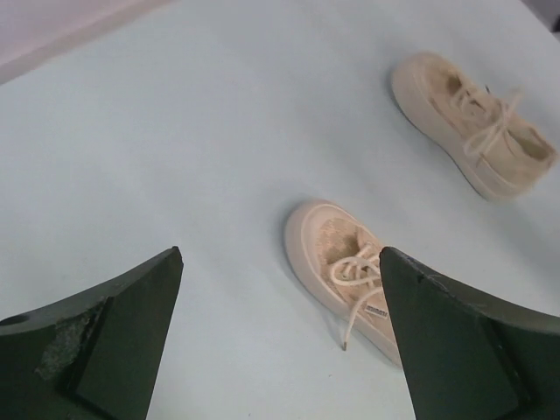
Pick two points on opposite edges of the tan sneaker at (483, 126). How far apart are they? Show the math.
Physical size ≈ 23.4 cm
Endpoints: (415, 55), (536, 181)
Size in pixels = √((536 − 415)² + (181 − 55)²) = 175 px
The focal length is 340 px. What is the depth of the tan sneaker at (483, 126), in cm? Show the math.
Depth = focal length × physical size ÷ size in pixels = 340 × 23.4 ÷ 175 = 45.5 cm
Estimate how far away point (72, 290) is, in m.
0.369
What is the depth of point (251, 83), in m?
0.465
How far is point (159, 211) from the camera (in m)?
0.404
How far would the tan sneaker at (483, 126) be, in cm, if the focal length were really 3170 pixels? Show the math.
Depth = focal length × physical size ÷ size in pixels = 3170 × 23.4 ÷ 175 = 423.9 cm
